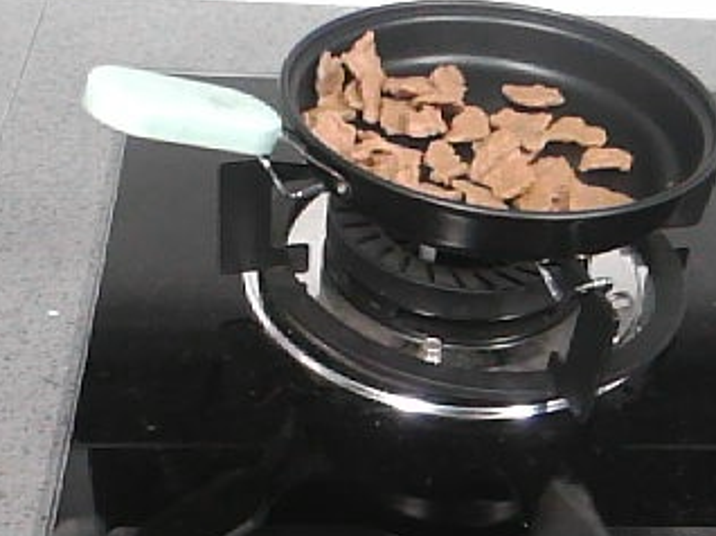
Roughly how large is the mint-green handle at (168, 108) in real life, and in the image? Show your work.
True size ≈ 6.4 cm
Opposite edges: (86, 92), (281, 131)
Size in pixels = √((281 - 86)² + (131 - 92)²) = 199 px
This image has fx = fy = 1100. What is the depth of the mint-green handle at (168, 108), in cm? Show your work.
Distance = focal length × true size / size in pixels = 1100 × 6.4 / 199 = 35.4 cm
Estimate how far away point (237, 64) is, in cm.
60.6
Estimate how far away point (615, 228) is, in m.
0.362
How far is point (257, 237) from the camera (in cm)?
42.7
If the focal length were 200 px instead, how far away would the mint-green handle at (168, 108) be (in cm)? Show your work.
Distance = focal length × true size / size in pixels = 200 × 6.4 / 199 = 6.4 cm
